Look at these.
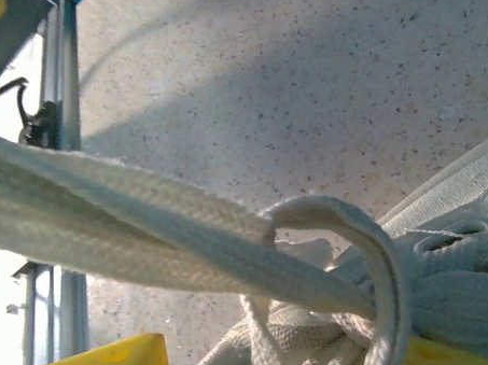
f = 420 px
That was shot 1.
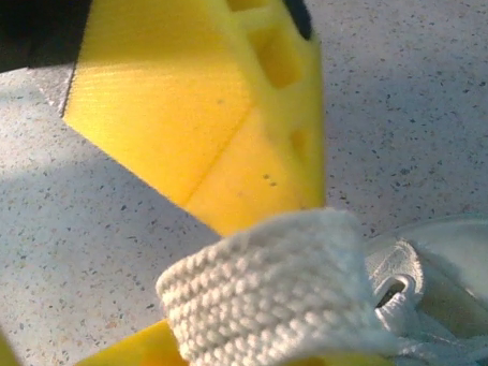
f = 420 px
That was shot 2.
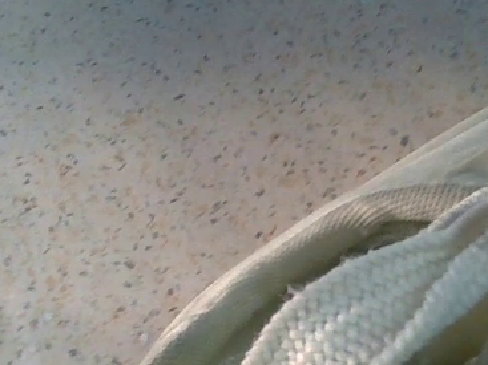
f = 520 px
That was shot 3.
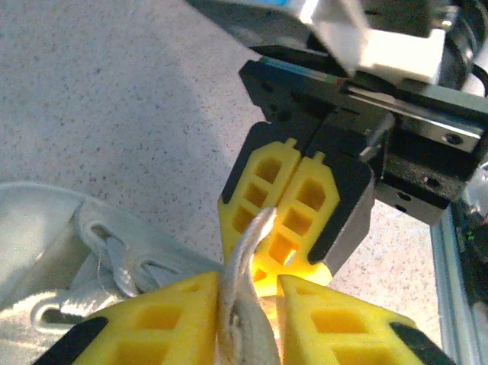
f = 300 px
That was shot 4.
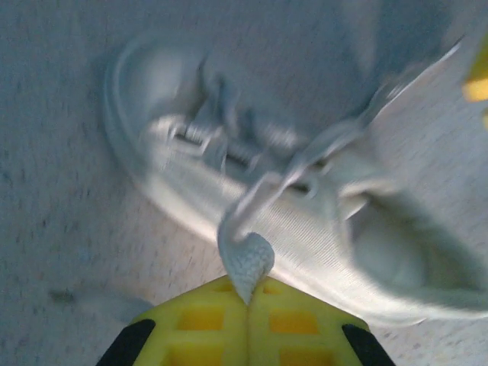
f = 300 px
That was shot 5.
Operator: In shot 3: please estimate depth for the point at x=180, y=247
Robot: Around 0.205 m
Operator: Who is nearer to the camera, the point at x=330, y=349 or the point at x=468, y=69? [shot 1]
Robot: The point at x=330, y=349
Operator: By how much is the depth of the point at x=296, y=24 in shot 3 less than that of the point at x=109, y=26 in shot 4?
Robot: 0.074 m
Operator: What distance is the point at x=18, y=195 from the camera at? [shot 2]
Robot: Around 0.308 m
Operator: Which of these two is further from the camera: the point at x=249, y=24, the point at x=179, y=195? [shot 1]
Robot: The point at x=249, y=24
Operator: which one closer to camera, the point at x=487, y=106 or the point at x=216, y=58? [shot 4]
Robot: The point at x=487, y=106
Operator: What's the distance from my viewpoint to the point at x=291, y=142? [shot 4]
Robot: Around 0.117 m
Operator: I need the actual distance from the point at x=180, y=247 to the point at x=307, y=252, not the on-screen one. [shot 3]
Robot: Around 0.097 m
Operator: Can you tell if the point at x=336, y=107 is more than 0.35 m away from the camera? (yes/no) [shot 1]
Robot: No
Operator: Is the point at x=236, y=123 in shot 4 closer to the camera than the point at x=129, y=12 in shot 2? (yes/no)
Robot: No
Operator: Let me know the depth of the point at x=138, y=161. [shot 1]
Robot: Around 0.350 m
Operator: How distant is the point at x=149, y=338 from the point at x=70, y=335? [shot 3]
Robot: Around 0.032 m
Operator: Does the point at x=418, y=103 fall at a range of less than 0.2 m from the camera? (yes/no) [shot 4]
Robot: Yes
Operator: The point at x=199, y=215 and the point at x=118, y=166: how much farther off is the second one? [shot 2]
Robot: Around 0.227 m
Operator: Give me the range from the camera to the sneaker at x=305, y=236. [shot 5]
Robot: Around 0.132 m
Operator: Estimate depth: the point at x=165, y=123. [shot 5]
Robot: Around 0.160 m
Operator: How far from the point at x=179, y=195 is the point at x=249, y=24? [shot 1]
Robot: Around 0.275 m
